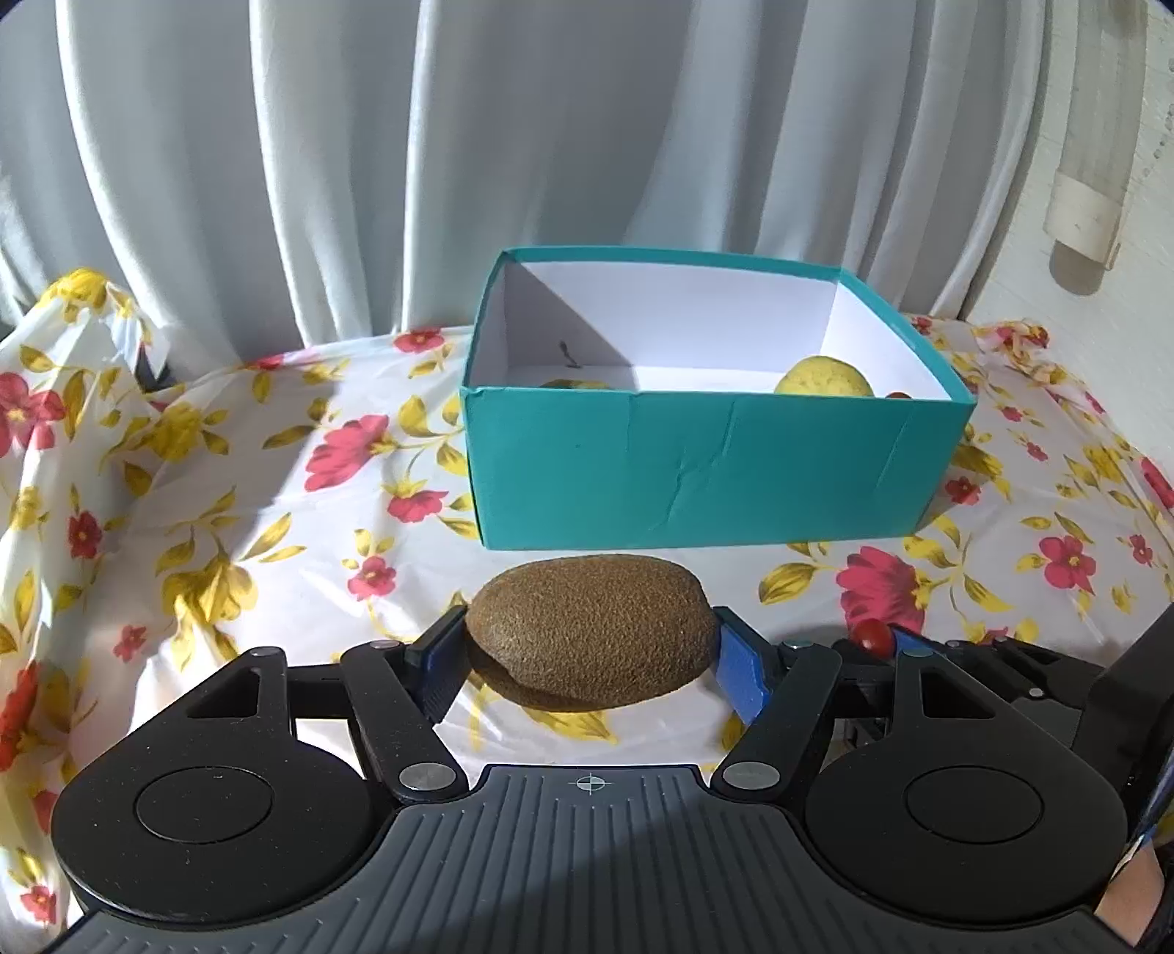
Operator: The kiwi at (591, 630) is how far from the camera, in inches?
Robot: 4.6 in
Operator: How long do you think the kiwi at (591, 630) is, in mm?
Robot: 59 mm
